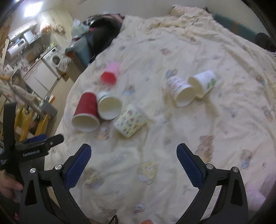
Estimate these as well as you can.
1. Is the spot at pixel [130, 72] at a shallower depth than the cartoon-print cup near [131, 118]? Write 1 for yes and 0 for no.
0
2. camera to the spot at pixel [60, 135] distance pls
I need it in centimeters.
17 cm.
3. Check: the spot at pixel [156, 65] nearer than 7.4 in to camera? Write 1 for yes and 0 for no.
0
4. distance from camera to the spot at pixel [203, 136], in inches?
8 in.
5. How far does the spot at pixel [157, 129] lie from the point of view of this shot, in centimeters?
27 cm.
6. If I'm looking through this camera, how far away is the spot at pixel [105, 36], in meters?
0.76 m.
